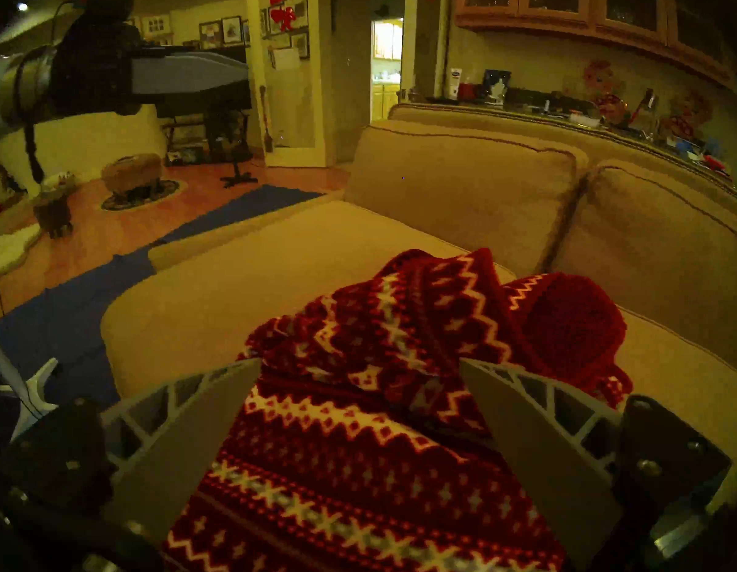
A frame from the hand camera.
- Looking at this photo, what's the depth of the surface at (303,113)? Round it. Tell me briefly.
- About 131 inches.
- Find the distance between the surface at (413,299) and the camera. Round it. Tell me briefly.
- It's 8 inches away.
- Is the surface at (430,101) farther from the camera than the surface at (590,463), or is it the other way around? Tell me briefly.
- My answer is the surface at (430,101).
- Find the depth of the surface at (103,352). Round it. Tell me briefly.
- The camera is 47 inches from the surface at (103,352).
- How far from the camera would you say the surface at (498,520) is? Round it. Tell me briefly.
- 6 inches, roughly.
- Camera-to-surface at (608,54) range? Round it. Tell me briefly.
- Its depth is about 53 inches.
